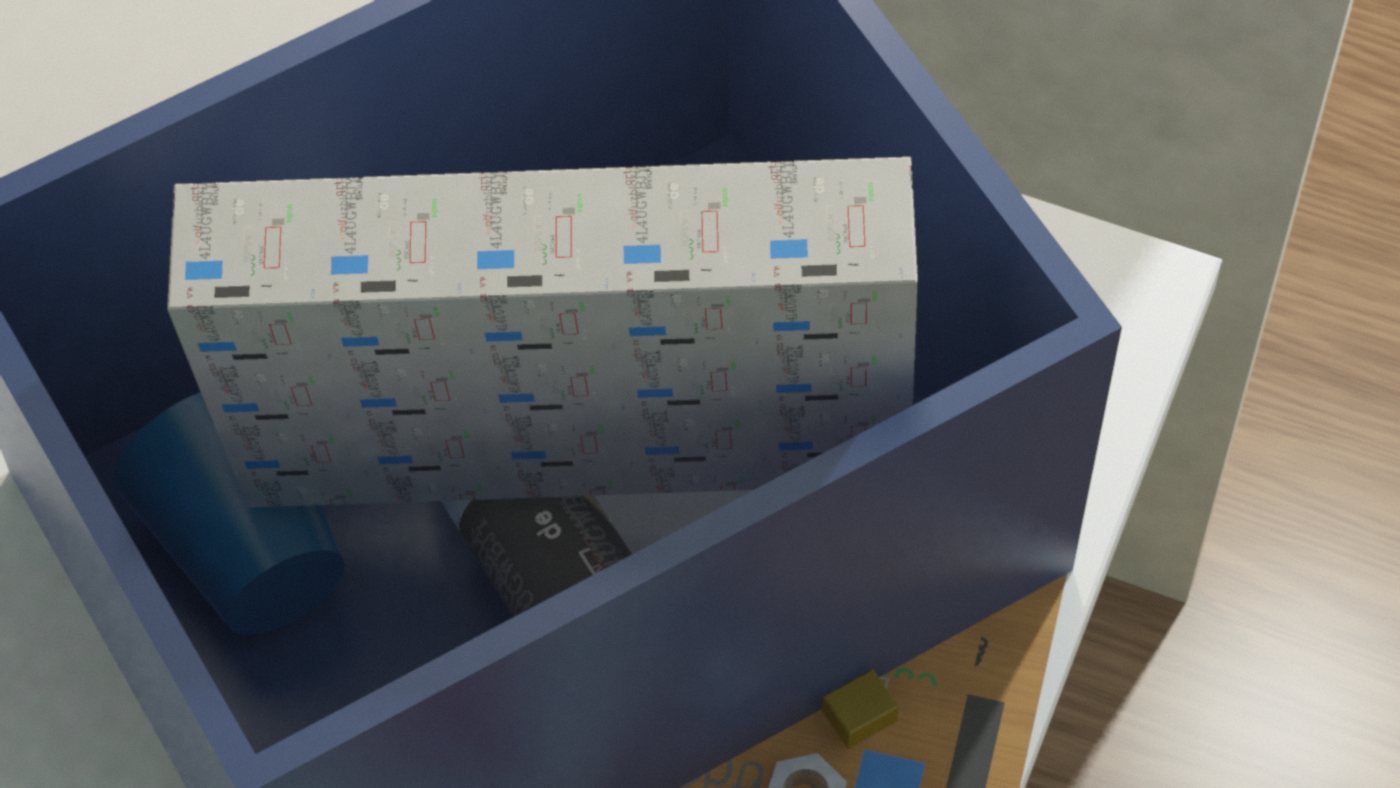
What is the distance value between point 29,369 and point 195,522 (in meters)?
0.16

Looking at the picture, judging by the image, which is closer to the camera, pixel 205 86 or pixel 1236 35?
pixel 205 86

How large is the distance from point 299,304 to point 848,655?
32.1 cm

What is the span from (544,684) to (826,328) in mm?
180

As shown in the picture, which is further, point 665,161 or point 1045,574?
point 665,161

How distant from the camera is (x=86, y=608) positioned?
5.092ft

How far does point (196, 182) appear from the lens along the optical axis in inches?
57.73

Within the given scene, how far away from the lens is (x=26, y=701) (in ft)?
5.03

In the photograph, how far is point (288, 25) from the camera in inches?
67.64

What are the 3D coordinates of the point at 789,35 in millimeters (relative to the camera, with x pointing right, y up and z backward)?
(40, 162, -1531)

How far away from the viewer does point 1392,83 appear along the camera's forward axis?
266.9cm

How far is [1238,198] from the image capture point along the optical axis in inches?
78.78

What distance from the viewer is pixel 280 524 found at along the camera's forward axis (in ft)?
4.90

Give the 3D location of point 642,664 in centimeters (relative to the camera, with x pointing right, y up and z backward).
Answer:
(-2.3, -11.0, -137.9)

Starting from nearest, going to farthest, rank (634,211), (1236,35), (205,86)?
(634,211)
(205,86)
(1236,35)

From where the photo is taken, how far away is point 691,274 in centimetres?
131.5

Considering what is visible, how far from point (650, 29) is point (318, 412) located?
0.27m
